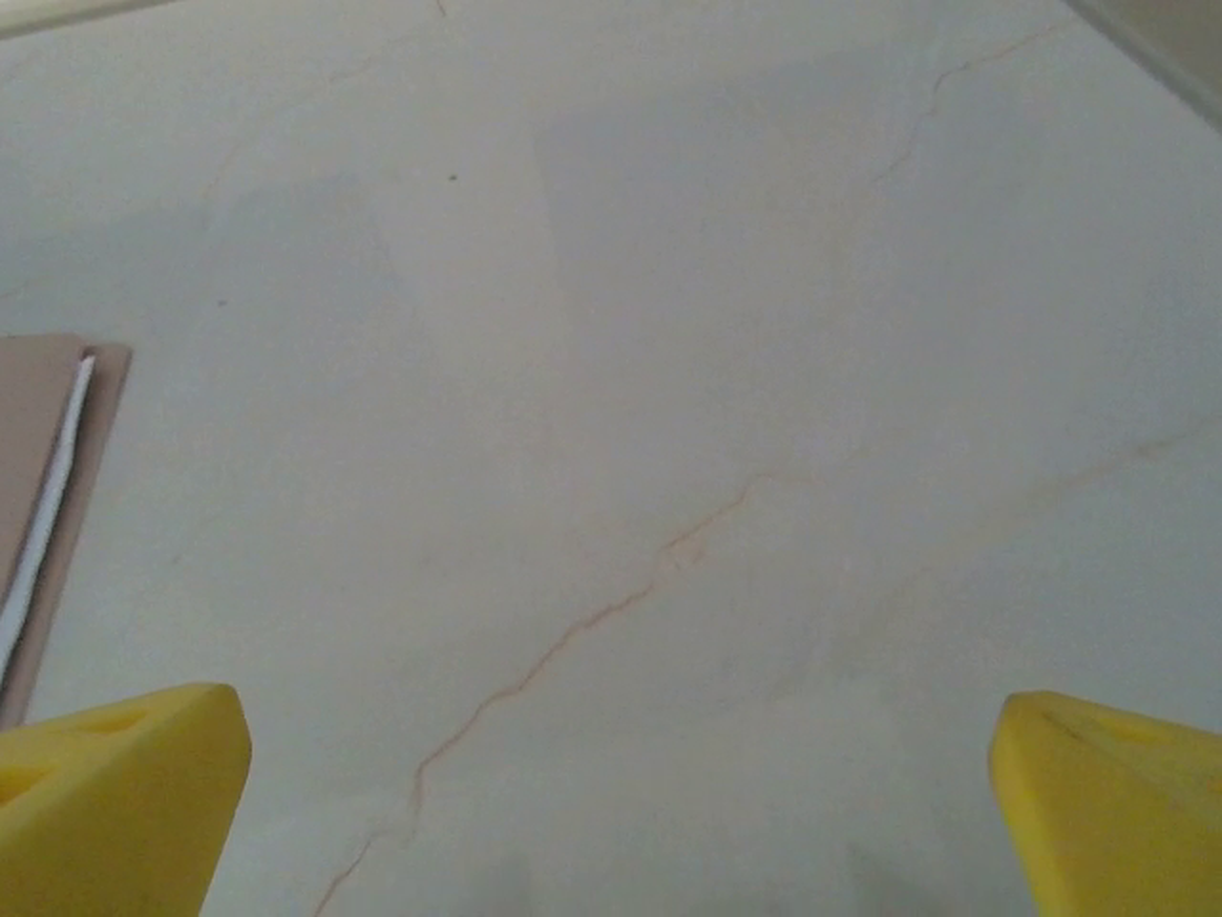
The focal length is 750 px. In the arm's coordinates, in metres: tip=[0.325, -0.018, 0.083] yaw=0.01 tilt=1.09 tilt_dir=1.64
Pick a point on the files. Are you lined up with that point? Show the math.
Files: pixel (48, 518)
Spot straight below the gripper: (656, 824)
Error right in the picture ≈ -0.166 m
Error up in the picture ≈ 0.078 m
Picture right, in the arm's axes = (cos(yaw), sin(yaw)) = (cos(0.01), sin(0.01)) = (1.000, 0.010)
Picture up, in the arm's axes = (-sin(yaw), cos(yaw)) = (-0.010, 1.000)
Move = error right × picture right + error up × picture up = -0.166 × (1.000, 0.010) + 0.078 × (-0.010, 1.000) = (-0.167, 0.076) m
Target = tip + move = (0.325, -0.018) + (-0.167, 0.076) = (0.158, 0.058) m
Length of the move = √((-0.167)² + 0.076²) = 0.183 m
Lined up (within 0.02 m)? 0.183 ≥ 0.02, so no
